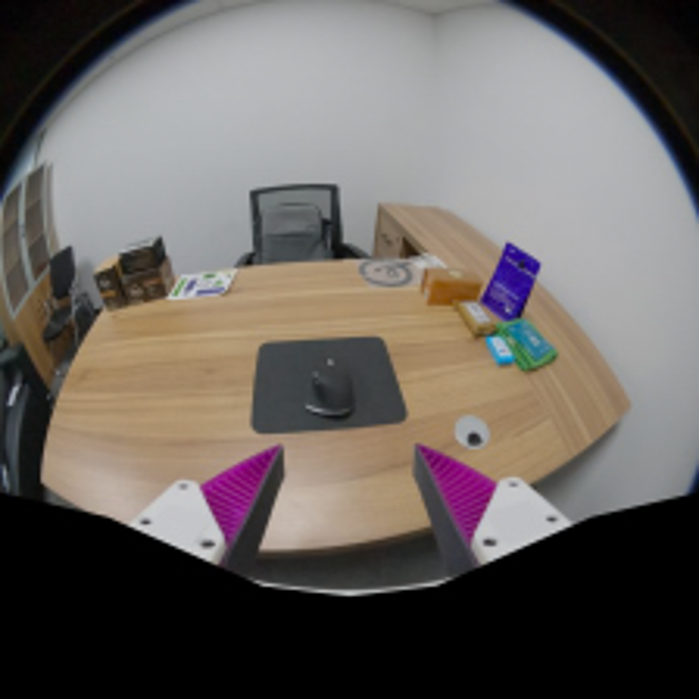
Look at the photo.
[request] Is the spot at (x=316, y=488) in excess of 0.2 meters from the lens? Answer yes or no.
[reply] yes
[request] the depth at the spot at (x=497, y=329)? Answer in a sentence.
[reply] From the viewpoint of this photo, the spot at (x=497, y=329) is 0.606 meters away.
[request] I'd like the distance from the camera to the spot at (x=182, y=157). Answer in a sentence.
[reply] Along the camera's viewing axis, the spot at (x=182, y=157) is 1.172 meters out.
[request] Straight-line distance, the spot at (x=560, y=400) to the spot at (x=294, y=441)? Answer in a sentence.
[reply] The Euclidean distance from the spot at (x=560, y=400) to the spot at (x=294, y=441) measures 0.567 meters.
[request] How far does the spot at (x=232, y=232) sit from the spot at (x=497, y=329)? Answer in a sentence.
[reply] A straight line from the spot at (x=497, y=329) to the spot at (x=232, y=232) would be 1.756 meters long.
[request] Which one is less deep in the scene, the spot at (x=294, y=441) or the spot at (x=560, y=400)? Answer in a sentence.
[reply] Between the spot at (x=294, y=441) and the spot at (x=560, y=400), the lens is nearest to the spot at (x=294, y=441).
[request] Which object has the greater depth, the spot at (x=488, y=288) or the spot at (x=232, y=232)? Answer in a sentence.
[reply] Measured from the camera, the farther of the spot at (x=488, y=288) and the spot at (x=232, y=232) is the spot at (x=232, y=232).
[request] What is the Euclidean distance between the spot at (x=182, y=157) and the spot at (x=316, y=488)? Reply in plain English.
[reply] Straight-line distance, the spot at (x=182, y=157) to the spot at (x=316, y=488): 1.971 meters.
